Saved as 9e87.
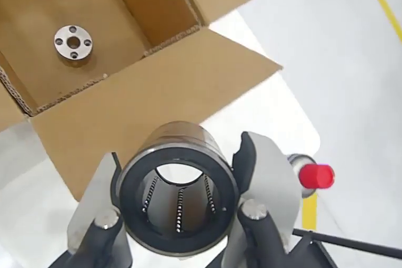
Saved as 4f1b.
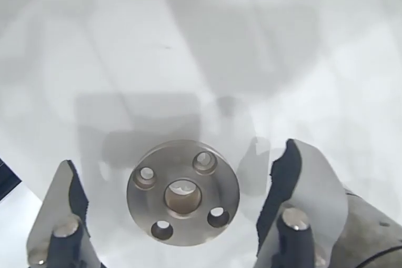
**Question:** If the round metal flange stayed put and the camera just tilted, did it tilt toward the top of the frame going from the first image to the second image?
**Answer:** yes

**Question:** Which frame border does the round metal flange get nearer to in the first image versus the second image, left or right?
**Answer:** left

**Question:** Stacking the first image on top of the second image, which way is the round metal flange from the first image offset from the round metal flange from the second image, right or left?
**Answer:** left

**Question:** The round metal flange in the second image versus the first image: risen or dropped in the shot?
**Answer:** dropped

